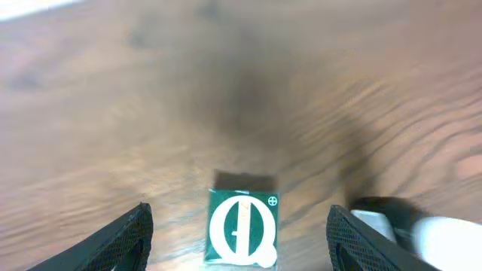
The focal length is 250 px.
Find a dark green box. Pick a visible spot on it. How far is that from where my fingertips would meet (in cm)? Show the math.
Where the fingertips would meet: pixel (238, 224), depth ~ 9.5 cm
Dark green box: pixel (242, 240), depth ~ 22.0 cm
Ahead = object depth - fingertip depth = 22.0 - 9.5 = 12.5 cm
Right of the fingertips ~ 0.3 cm
Down from the fingertips ~ 6.1 cm
Straight-line distance = sqrt(ahead**2 + right**2 + down**2) = sqrt(12.5**2 + 0.3**2 + 6.1**2) = 13.9 cm
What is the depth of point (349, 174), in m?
0.258
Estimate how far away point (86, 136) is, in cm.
27.1
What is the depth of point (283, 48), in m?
0.297
